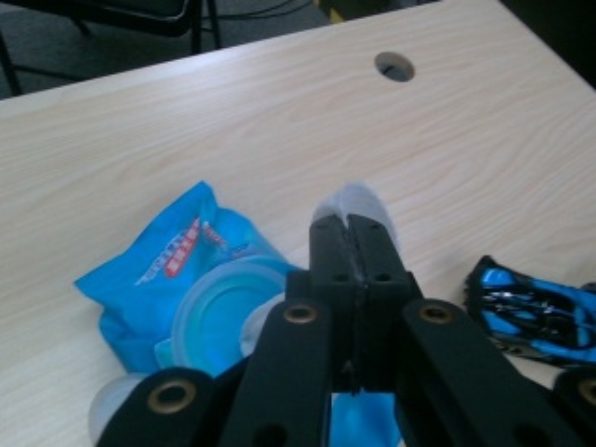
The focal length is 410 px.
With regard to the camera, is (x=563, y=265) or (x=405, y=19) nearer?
(x=563, y=265)

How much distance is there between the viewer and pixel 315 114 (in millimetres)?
401

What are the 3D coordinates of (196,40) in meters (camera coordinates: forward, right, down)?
(0.864, -0.216, -0.392)

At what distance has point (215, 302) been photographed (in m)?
0.231

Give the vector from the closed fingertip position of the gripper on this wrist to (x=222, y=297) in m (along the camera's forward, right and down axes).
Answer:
(0.118, -0.055, 0.034)

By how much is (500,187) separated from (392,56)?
0.197 meters

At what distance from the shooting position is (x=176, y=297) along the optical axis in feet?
0.846

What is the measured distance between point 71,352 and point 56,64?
4.018ft

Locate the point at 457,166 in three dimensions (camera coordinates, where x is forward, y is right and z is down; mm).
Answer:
(405, 161, -57)

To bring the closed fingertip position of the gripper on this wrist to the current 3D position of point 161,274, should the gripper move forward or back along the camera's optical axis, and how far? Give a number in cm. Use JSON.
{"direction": "forward", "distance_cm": 15.1}

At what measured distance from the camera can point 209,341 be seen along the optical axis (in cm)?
22.9

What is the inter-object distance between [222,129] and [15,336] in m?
0.223

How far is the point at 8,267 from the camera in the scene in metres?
0.281

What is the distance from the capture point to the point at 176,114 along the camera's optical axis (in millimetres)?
369

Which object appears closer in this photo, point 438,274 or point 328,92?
point 438,274

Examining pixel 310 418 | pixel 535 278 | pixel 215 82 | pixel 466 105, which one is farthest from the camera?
pixel 466 105

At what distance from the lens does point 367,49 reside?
1.518ft

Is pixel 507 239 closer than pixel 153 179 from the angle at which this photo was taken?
No

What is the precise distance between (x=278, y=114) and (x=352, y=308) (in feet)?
1.099

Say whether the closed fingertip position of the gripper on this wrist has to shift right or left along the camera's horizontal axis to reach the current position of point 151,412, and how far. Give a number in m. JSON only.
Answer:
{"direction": "left", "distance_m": 0.031}

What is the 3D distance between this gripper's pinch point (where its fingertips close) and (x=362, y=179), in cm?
27.0

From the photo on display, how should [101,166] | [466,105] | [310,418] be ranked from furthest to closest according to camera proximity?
[466,105] → [101,166] → [310,418]

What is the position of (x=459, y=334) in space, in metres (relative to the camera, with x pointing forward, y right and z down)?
(0.067, 0.027, 0.018)

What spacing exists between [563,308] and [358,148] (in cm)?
21.9

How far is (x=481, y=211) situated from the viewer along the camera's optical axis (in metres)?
0.383

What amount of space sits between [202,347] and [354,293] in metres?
0.168

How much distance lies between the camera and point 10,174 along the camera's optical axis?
0.313 metres
